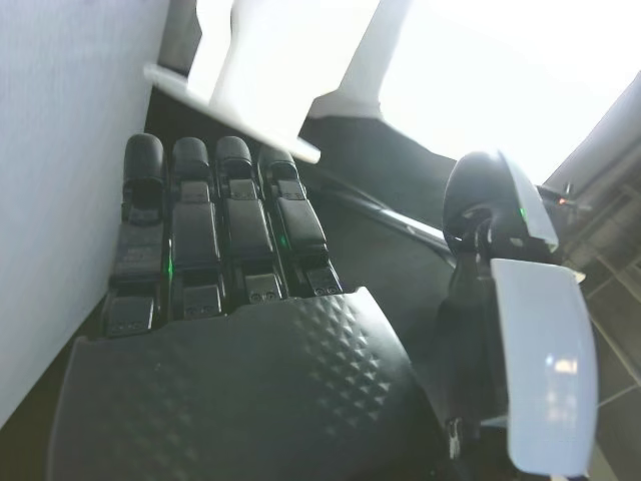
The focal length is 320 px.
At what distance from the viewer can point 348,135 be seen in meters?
0.646
